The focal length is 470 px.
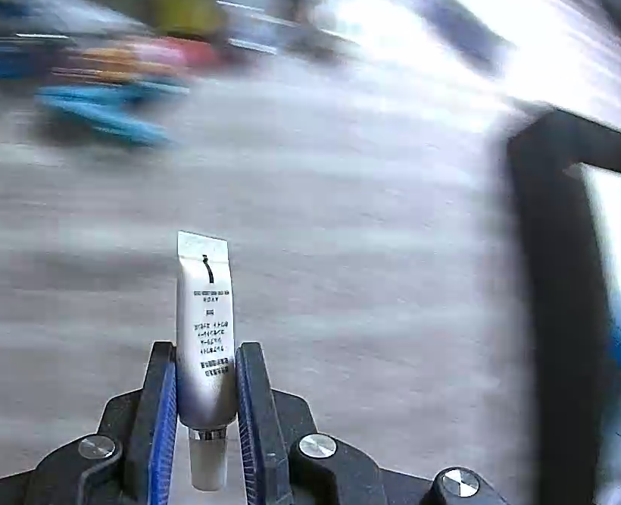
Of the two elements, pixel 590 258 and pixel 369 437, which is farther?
pixel 590 258

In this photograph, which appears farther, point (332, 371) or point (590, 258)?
point (590, 258)

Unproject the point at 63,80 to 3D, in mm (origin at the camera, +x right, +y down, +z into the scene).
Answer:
(-93, -67, 152)

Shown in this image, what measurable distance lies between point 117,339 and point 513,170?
220 mm

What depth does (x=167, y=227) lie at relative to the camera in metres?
0.157

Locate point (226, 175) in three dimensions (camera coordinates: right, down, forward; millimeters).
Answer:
(-31, -29, 171)

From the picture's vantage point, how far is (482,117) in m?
0.243

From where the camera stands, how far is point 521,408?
20.9 centimetres

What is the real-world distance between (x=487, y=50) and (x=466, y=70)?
0.036 metres

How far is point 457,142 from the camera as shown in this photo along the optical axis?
22.8cm

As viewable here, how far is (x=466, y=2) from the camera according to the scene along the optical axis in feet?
0.893

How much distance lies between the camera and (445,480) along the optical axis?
0.237 ft

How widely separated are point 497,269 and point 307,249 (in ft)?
0.343

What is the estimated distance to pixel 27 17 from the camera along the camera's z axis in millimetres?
146

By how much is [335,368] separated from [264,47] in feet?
0.455

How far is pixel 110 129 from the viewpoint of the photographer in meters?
0.155

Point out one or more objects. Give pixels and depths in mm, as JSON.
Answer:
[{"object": "small silver tube", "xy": [206, 320], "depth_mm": 110}]

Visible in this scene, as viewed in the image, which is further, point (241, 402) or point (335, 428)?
point (335, 428)
